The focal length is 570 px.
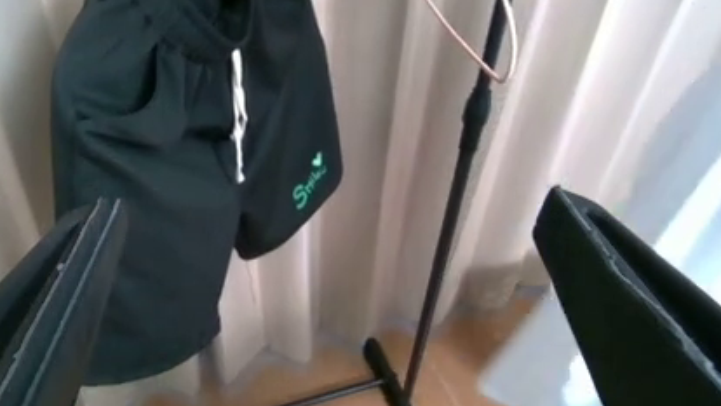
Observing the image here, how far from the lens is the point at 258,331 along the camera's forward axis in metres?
1.338

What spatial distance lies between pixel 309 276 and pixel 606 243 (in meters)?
1.072

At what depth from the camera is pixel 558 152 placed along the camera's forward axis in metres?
1.235

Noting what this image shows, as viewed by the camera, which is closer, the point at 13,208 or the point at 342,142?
the point at 13,208

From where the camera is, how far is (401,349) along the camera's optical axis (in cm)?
148.3

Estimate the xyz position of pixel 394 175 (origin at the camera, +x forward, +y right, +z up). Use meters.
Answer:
(1.107, 0.059, 0.052)

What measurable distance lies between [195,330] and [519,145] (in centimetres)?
82.1

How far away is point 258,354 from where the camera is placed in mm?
1389

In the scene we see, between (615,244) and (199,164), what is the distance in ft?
1.790

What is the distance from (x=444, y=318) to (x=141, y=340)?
1076 millimetres

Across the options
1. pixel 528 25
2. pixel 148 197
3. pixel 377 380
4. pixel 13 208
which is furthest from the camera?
pixel 377 380

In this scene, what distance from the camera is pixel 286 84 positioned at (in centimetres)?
76.0

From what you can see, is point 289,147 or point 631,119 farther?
point 631,119

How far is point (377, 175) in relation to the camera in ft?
3.611

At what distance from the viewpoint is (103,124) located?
1.447ft

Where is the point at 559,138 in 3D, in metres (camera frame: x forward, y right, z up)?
(1.215, 0.391, 0.127)

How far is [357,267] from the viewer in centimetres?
128.0

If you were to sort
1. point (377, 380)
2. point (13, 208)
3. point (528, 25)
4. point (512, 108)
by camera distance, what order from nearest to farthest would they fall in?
point (13, 208) < point (528, 25) < point (512, 108) < point (377, 380)

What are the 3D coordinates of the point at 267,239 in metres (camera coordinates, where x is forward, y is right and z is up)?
(0.879, -0.147, -0.056)

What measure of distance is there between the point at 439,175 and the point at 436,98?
17.7cm

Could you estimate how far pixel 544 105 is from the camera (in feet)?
3.888

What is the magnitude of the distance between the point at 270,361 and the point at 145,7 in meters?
1.104

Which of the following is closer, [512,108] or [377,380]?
[512,108]
